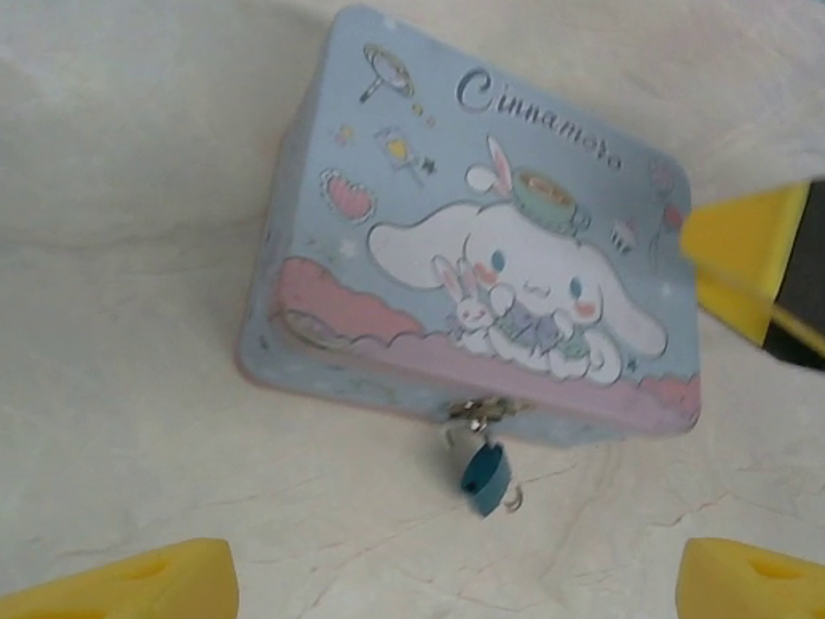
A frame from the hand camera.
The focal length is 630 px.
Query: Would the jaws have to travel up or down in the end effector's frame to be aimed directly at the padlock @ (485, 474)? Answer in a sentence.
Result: For pointing at the padlock @ (485, 474), the required vertical shift in the gripper's own frame is down.
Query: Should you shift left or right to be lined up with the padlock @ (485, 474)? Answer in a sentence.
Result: In the photo, the padlock @ (485, 474) is found to the right of the gripper.
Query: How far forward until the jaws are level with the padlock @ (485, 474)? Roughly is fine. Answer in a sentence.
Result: Counting only the direction the gripper points, the padlock @ (485, 474) is ahead of the jaw tips by 14 cm.
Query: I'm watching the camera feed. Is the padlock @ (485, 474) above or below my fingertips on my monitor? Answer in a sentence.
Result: In the photo, the padlock @ (485, 474) is above the fingertips.
